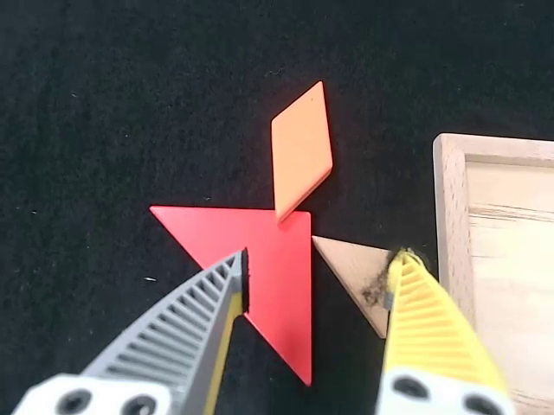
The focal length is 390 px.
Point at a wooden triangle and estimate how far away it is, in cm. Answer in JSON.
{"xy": [357, 270], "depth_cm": 16.5}
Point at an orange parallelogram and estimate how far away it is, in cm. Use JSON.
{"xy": [301, 148], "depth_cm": 17.7}
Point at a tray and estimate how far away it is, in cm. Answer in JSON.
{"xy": [453, 217], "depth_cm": 16.9}
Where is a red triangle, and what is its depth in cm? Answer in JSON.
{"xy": [263, 259], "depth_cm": 16.5}
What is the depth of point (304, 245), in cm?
16.8
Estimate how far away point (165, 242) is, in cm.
17.0
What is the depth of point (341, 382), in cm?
15.3
